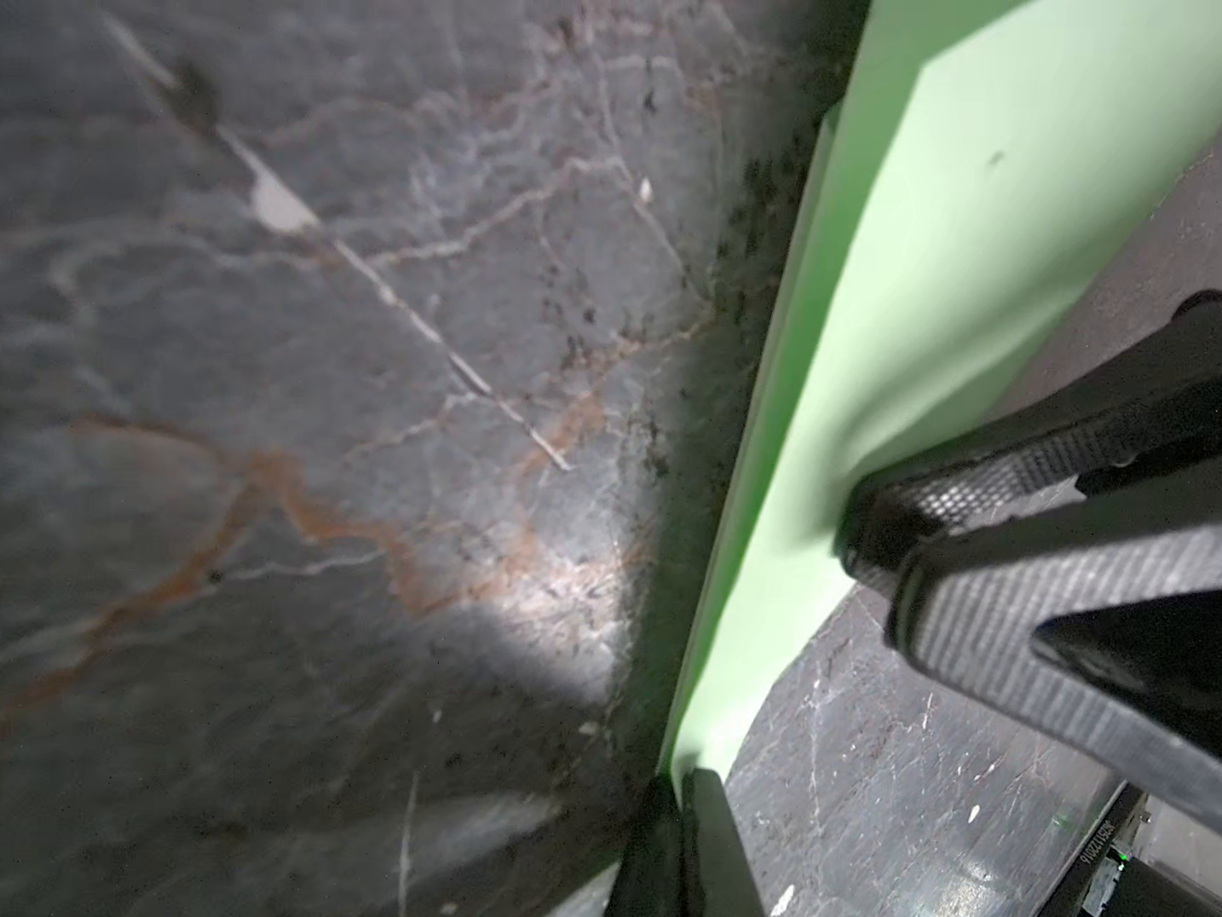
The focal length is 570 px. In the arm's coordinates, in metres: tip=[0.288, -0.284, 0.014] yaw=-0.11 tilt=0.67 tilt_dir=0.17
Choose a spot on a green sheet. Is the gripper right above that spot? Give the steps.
Green sheet: at (1017, 129)
Where the gripper would land: (664, 798)
Error right in the image ≈ 0.039 m
Error up in the image ≈ 0.095 m
Image right, in the arm's axes = (cos(yaw), sin(yaw)) = (cos(-0.11), sin(-0.11)) = (0.994, -0.110)
Image up, in the arm's axes = (-sin(yaw), cos(yaw)) = (0.110, 0.994)
Move = error right · image right + error up · image up = 0.039 · (0.994, -0.110) + 0.095 · (0.110, 0.994) = (0.049, 0.090) m
New position = tip + move = (0.288, -0.284) + (0.049, 0.090) = (0.337, -0.194) m
Length of the move = √(0.049² + 0.090²) = 0.102 m
Lined up (within 0.02 m)? 0.102 ≥ 0.02, so no
